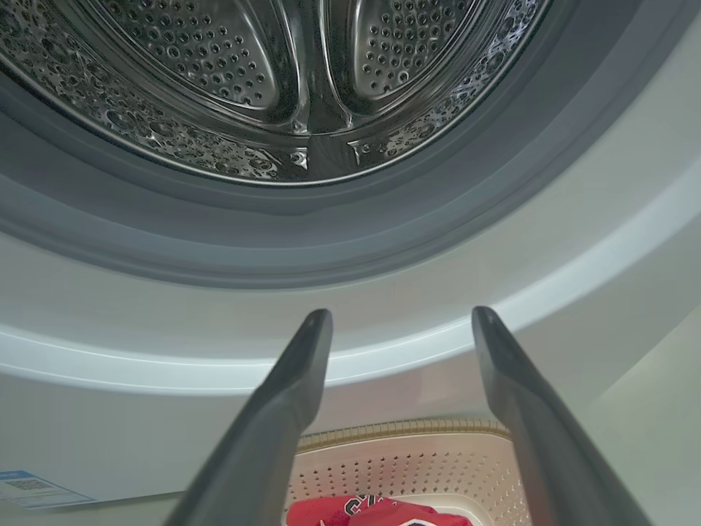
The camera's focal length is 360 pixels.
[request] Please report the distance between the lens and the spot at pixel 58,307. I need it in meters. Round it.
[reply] Roughly 0.19 meters.
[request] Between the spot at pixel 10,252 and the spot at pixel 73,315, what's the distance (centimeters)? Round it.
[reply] Roughly 4 centimeters in a straight line.
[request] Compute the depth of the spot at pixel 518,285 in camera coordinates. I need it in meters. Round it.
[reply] About 0.21 meters from the camera.
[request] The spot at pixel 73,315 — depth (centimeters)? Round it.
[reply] Its depth is about 19 centimeters.
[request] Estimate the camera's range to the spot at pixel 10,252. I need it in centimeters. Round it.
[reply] Estimated at 17 centimeters.
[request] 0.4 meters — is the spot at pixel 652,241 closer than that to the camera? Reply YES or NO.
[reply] YES.
